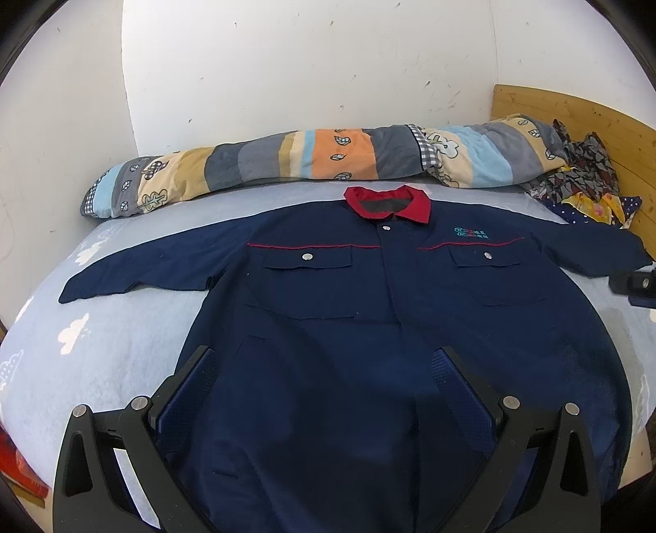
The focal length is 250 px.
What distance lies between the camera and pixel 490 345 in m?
0.226

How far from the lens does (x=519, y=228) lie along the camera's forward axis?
39.7 centimetres

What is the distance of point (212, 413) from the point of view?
174 mm

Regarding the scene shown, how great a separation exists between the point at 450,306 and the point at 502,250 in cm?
18.7

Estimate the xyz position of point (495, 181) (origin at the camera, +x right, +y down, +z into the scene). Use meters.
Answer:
(0.505, -0.277, 0.593)

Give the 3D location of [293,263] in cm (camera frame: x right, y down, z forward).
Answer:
(-4.4, -1.4, 34.0)

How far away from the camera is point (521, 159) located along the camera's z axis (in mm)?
529

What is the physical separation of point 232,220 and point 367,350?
39.4 cm

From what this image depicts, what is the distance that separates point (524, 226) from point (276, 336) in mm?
515

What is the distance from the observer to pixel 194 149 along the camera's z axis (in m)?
0.648

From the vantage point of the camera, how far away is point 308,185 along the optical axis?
0.656 m

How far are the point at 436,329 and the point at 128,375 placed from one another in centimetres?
37.3

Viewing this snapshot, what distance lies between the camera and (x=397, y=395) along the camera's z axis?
0.201m

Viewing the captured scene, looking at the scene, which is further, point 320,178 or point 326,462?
point 320,178

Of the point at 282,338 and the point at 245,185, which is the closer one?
the point at 282,338

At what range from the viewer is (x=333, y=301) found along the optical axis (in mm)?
295

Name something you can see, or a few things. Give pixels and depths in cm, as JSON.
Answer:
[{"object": "bed", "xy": [123, 328], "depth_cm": 28.6}, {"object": "jacket", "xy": [369, 312], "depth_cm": 28.1}, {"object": "rolled quilt", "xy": [287, 160], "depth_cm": 62.9}]

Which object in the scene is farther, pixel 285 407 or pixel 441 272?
pixel 441 272
